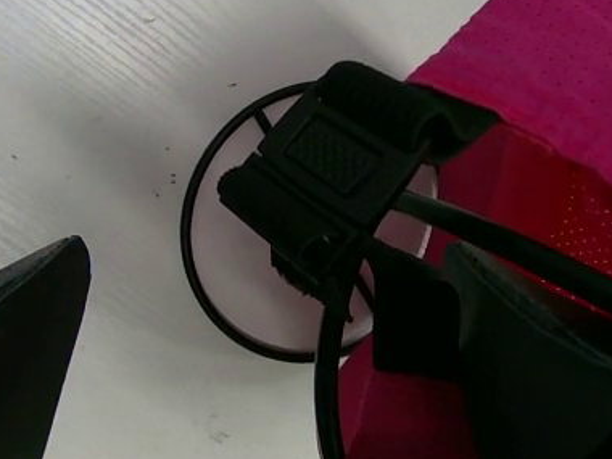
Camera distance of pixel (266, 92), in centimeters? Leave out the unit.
29.5
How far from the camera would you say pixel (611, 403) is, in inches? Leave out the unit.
2.9
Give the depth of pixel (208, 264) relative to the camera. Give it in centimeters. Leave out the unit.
30.5
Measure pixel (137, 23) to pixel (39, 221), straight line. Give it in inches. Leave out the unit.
3.8
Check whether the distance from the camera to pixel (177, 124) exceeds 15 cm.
yes
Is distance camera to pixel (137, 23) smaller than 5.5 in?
no
